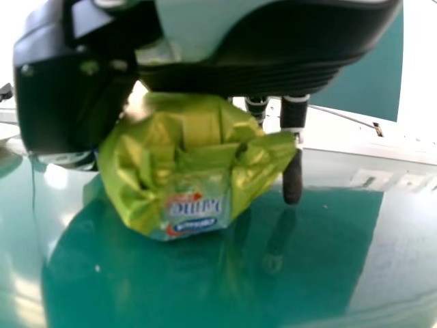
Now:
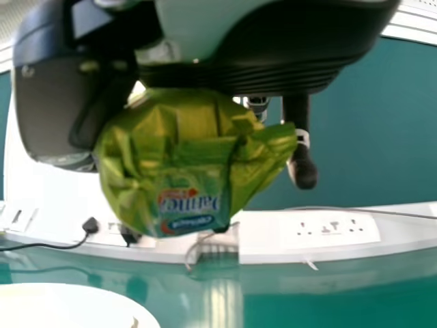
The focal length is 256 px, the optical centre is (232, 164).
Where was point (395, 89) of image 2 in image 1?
out of view
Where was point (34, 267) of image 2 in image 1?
out of view
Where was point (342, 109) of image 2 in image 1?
out of view
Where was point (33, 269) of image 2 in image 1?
out of view
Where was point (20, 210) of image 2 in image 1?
out of view
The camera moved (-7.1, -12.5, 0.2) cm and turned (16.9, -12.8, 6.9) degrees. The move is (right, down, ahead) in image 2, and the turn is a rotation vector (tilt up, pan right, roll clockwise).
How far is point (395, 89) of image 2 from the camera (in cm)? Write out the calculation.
In image 1: out of view, so can't triangulate
Depth ≈ 60.5 cm
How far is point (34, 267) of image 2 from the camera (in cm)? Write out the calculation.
In image 1: out of view, so can't triangulate
Depth ≈ 41.9 cm
